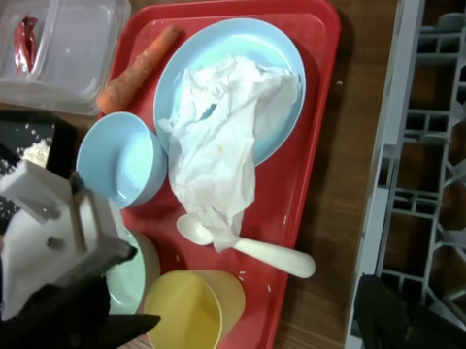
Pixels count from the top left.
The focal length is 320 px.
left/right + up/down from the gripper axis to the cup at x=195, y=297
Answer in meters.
The in-plane displacement from the gripper axis to the cup at x=195, y=297 amounts to 0.037 meters to the left and 0.180 meters down.

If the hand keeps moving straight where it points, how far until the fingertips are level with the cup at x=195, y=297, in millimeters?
The forward distance from the fingertips along the tool axis to the cup at x=195, y=297 is 171 millimeters.

